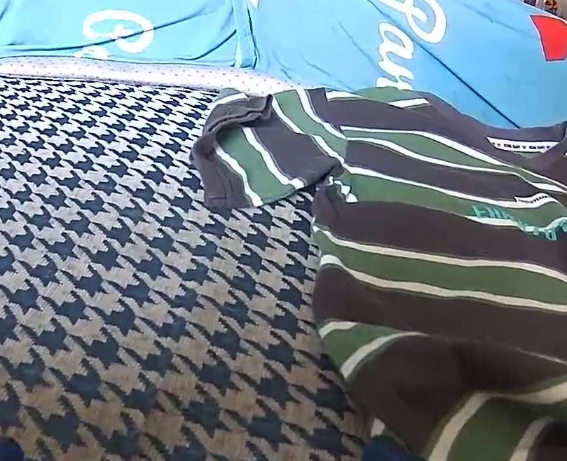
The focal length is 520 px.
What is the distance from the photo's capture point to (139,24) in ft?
1.658

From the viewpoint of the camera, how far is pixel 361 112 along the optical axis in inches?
17.94

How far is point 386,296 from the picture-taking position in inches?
10.57

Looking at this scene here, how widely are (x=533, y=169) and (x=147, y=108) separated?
36.5cm

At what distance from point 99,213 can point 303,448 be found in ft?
0.605

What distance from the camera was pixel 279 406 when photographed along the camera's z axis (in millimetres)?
198

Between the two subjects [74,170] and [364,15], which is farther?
[364,15]

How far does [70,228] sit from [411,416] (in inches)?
8.07

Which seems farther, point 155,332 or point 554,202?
point 554,202

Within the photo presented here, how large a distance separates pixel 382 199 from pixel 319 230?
71 millimetres

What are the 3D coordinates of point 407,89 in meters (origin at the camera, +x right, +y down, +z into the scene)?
(0.125, -0.141, 0.496)

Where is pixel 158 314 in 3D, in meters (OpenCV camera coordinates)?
(-0.057, 0.038, 0.231)

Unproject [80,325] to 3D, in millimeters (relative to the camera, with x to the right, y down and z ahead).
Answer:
(-88, 40, 213)

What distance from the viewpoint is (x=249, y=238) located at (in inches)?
11.84

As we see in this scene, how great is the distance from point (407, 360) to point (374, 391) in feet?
0.059

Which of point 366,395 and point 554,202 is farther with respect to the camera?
point 554,202

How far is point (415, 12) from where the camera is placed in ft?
1.650

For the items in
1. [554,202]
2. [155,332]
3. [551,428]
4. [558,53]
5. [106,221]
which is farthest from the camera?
[558,53]

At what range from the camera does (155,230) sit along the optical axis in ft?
0.955

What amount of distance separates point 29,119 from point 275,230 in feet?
0.769

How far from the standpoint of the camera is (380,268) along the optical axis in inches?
11.35

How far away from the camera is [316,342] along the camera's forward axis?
0.236m

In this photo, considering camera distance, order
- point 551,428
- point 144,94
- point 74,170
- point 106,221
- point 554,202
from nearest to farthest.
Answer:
point 551,428 → point 106,221 → point 74,170 → point 554,202 → point 144,94
